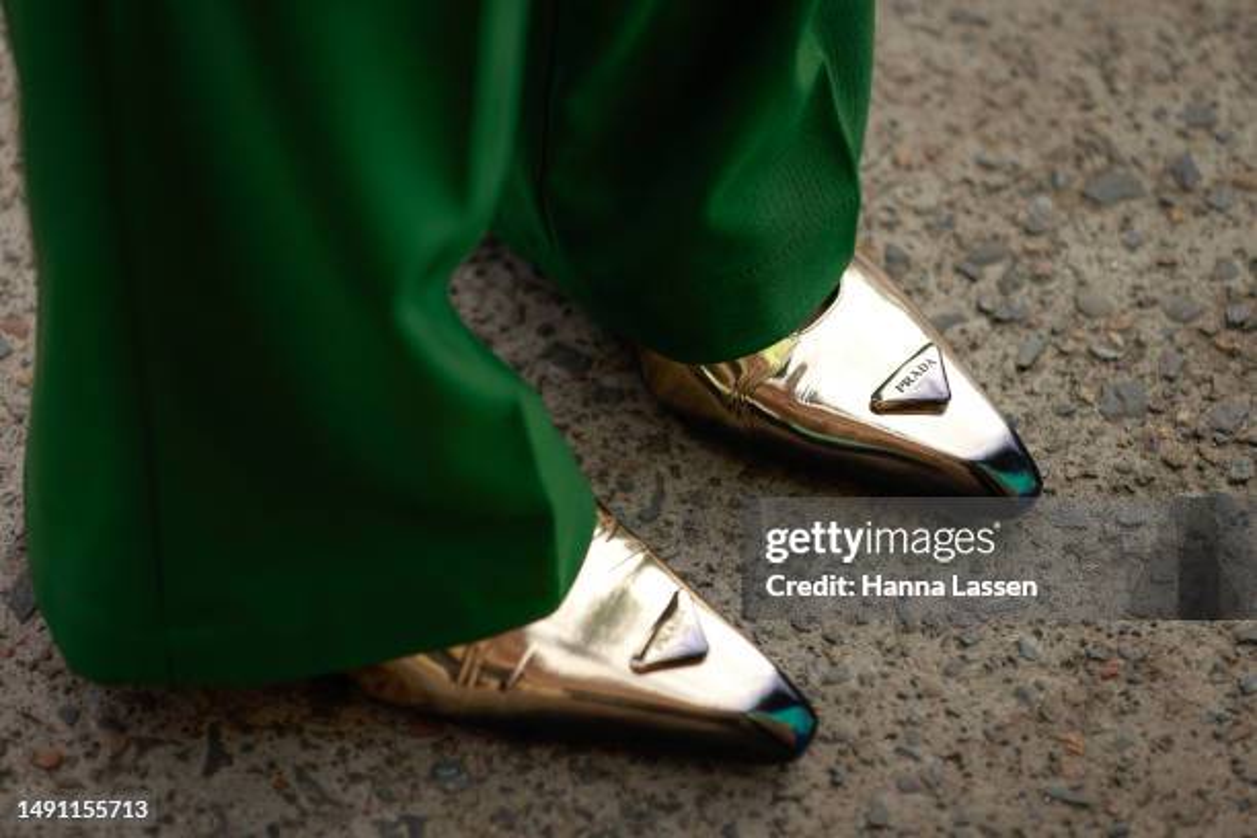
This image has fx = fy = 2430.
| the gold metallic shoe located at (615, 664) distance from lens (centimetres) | 93.9 |
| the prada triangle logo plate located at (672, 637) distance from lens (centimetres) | 94.6 |
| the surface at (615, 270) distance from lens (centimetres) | 96.2 |
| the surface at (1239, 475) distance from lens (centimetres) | 107.4 |
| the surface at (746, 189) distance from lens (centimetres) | 92.4 |
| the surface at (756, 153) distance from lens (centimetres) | 91.1 |
